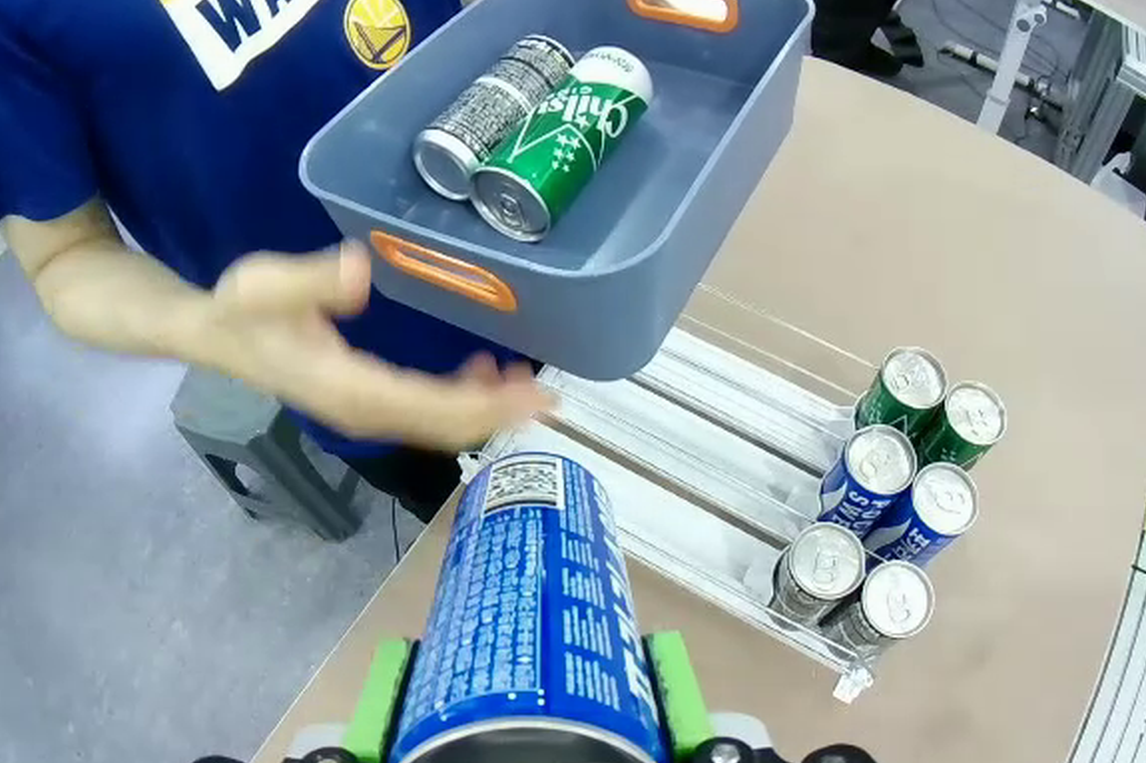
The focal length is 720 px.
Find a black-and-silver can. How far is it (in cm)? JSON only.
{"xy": [491, 114], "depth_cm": 38.4}
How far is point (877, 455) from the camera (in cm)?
44.5
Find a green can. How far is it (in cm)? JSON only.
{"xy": [561, 140], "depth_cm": 37.8}
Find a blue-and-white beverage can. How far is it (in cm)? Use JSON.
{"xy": [527, 634], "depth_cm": 12.2}
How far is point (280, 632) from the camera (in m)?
1.51
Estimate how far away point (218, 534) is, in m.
1.64
